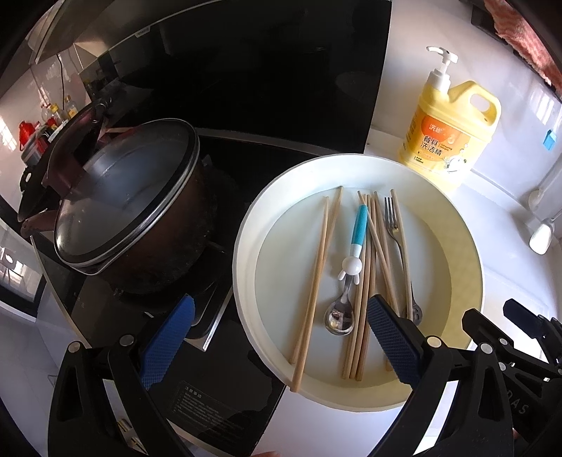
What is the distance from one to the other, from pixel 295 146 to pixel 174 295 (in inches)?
12.74

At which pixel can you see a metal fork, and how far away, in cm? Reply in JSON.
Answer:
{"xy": [392, 221], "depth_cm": 26.4}

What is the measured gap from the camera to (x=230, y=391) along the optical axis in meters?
0.20

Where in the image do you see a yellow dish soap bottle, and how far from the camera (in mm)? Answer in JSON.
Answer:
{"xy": [450, 137], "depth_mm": 223}

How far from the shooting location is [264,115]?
35.1cm

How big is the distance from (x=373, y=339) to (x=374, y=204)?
17.7 centimetres

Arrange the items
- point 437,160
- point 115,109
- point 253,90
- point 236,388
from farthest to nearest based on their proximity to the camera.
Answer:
point 115,109
point 253,90
point 437,160
point 236,388

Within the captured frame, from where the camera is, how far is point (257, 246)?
25.1cm

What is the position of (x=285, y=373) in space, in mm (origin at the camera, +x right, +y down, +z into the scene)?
(4, 114, 152)

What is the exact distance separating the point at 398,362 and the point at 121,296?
28.8cm

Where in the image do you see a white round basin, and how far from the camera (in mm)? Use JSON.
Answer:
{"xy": [246, 225], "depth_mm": 213}

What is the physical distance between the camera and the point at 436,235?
0.832ft

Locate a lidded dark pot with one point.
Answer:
(130, 207)

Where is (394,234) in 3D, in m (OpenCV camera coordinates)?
(0.151, -0.001, 0.258)

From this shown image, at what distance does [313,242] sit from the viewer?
0.858ft

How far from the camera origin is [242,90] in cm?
31.4

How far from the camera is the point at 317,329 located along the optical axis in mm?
211

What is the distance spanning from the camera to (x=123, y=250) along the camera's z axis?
0.404 ft

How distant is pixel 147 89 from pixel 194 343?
54.9 centimetres

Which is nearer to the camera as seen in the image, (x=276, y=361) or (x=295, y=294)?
(x=276, y=361)

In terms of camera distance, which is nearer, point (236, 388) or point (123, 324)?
point (236, 388)
